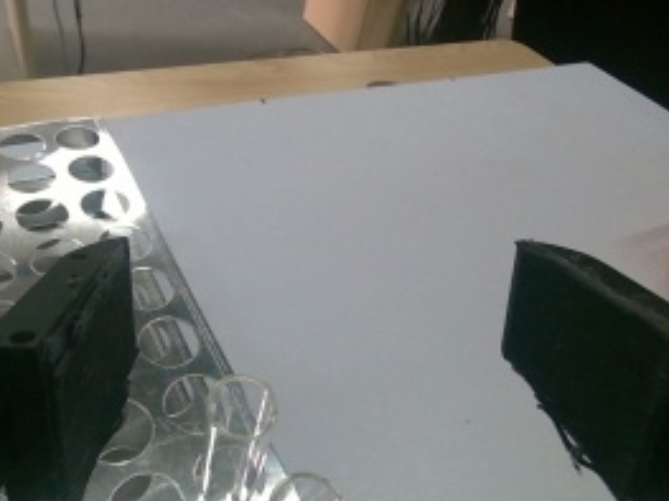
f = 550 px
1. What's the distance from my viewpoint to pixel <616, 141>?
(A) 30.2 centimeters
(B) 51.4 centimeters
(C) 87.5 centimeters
(B)
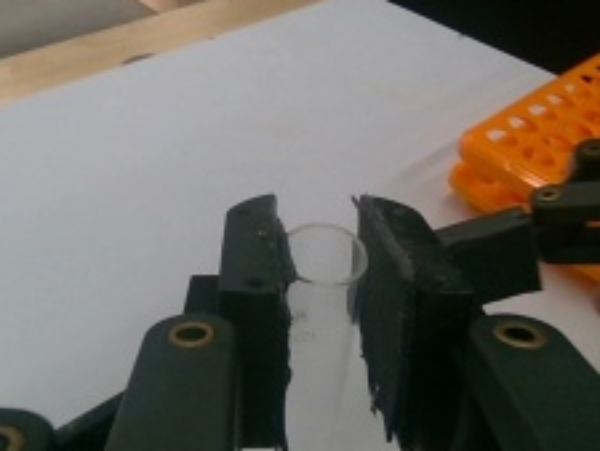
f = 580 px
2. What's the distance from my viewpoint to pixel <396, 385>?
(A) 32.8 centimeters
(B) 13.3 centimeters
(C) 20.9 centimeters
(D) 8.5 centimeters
(D)
